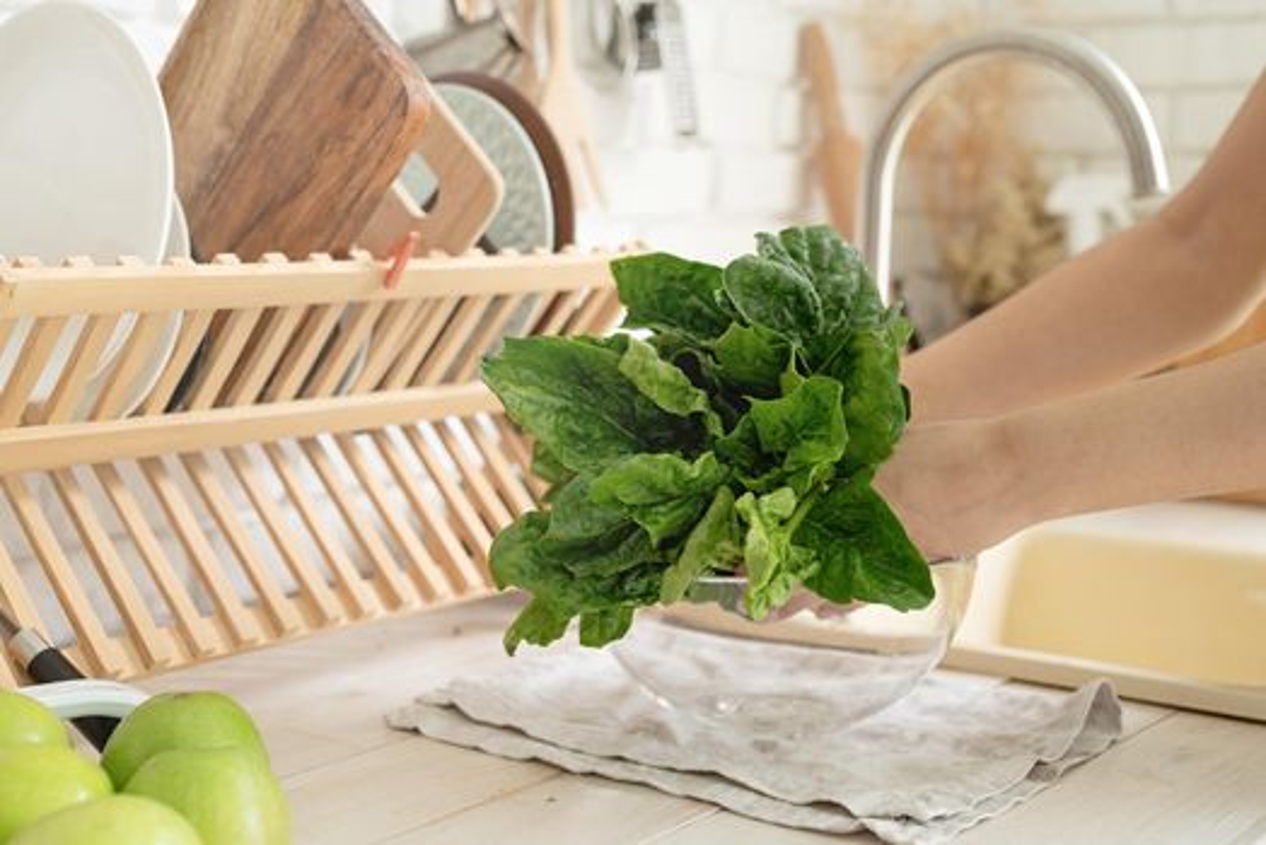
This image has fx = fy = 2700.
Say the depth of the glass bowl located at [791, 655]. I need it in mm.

1510

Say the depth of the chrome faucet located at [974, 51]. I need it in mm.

2147

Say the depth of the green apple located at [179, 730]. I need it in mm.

1310

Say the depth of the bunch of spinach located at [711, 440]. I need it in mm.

1406

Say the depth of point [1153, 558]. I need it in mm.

2104

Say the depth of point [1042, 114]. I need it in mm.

3102

